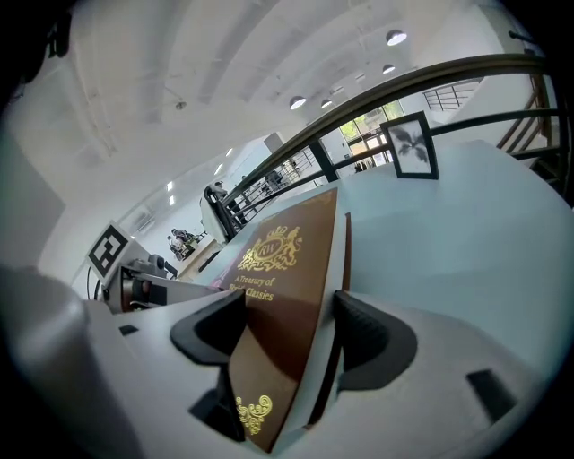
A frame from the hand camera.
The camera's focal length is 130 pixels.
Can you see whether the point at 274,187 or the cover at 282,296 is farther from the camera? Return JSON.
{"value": "point at 274,187"}

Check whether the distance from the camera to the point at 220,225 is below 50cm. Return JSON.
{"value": false}

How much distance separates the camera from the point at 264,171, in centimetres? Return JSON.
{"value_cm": 88.9}

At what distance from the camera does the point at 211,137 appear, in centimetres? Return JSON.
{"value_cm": 299.8}

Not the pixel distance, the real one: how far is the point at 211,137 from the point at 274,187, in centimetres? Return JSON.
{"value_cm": 253.6}

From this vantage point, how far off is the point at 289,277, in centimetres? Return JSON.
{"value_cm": 9.4}

